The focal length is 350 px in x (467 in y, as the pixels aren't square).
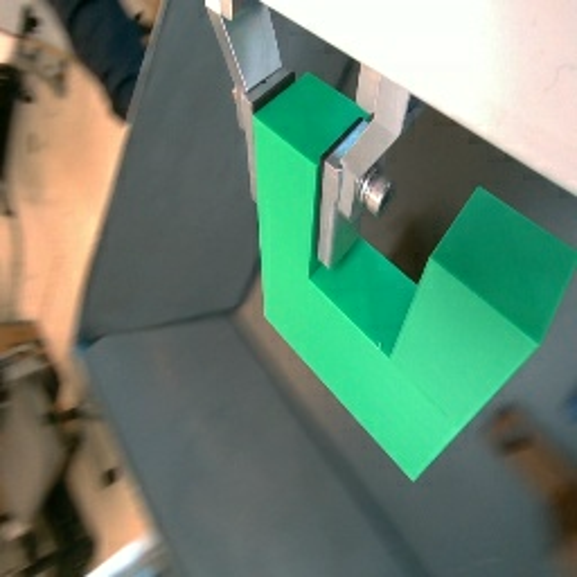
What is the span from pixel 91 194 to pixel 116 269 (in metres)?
2.075

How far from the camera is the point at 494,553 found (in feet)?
1.165

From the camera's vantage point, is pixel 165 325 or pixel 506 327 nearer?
pixel 506 327

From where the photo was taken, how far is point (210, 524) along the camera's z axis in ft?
1.375

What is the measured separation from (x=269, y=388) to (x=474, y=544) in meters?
0.270

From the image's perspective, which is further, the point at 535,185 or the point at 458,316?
the point at 535,185

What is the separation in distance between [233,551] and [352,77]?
0.448 m

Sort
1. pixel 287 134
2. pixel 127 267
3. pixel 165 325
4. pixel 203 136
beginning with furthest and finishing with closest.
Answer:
pixel 165 325, pixel 127 267, pixel 203 136, pixel 287 134

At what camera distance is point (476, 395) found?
0.343ft

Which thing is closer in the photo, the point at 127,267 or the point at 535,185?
the point at 535,185

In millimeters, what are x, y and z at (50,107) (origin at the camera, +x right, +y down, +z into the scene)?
(-1677, -984, 2523)

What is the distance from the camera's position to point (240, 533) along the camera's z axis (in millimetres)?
414

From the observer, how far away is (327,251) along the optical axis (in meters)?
0.133

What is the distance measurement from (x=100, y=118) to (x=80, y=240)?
616 millimetres

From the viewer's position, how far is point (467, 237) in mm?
98

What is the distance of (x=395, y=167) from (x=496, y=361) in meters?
0.341

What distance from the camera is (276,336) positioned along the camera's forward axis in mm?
501

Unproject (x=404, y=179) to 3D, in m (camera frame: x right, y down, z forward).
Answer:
(0.139, -0.093, 0.399)

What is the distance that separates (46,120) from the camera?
2.561 meters

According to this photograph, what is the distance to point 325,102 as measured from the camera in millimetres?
124

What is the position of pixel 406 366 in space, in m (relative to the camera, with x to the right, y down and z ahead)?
(0.044, 0.021, 0.123)

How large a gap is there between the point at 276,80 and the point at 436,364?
9.2cm

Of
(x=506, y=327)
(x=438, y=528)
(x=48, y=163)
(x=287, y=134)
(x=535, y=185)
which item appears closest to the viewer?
(x=506, y=327)
